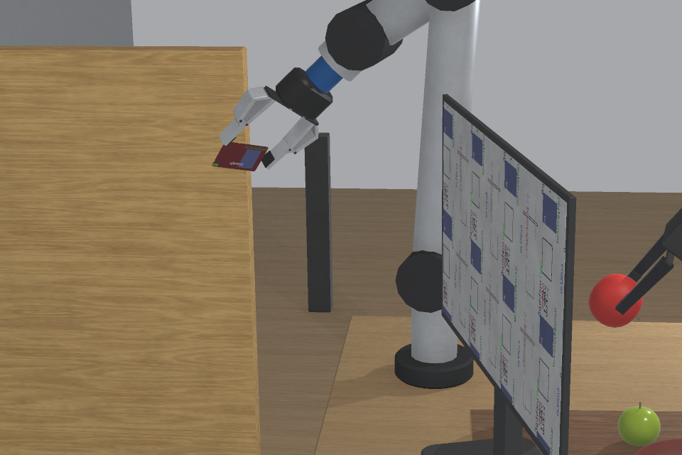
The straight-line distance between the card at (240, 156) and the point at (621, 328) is 0.8 m.
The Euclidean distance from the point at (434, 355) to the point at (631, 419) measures 0.4 m.
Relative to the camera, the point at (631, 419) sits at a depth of 2.2 m.
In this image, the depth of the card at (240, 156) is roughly 2.5 m.
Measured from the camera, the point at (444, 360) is 2.4 m away.
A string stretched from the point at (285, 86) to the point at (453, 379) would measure 0.5 m.
